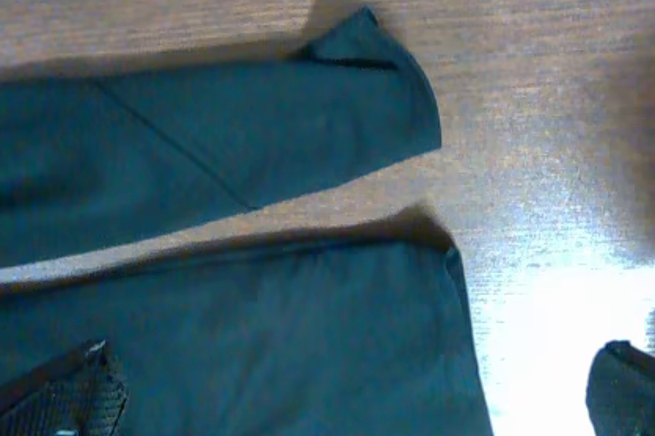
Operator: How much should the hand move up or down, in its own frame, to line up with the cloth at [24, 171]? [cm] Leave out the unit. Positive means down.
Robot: 2.7
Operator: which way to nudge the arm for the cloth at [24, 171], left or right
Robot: left
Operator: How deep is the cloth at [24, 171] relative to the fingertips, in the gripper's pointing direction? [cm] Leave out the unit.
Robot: 15.5
